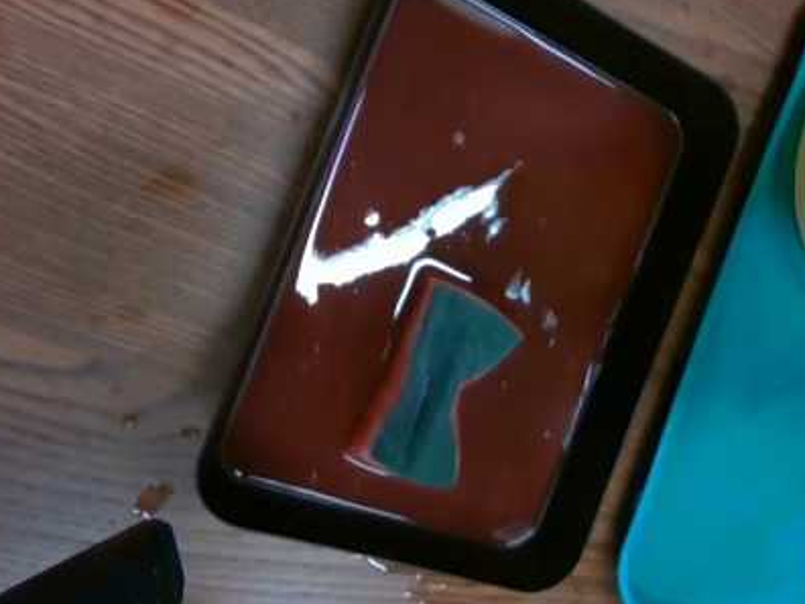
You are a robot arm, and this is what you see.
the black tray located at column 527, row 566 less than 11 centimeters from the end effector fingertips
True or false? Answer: False.
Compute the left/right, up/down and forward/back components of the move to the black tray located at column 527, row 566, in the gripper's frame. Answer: 1.4 centimeters to the right, 19.5 centimeters down, 18.5 centimeters forward.
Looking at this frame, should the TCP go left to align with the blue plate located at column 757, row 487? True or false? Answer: False.
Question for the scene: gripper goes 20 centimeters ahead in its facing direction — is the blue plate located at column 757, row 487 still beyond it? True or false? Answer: True.
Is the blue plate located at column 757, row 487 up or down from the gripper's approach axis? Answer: Down.
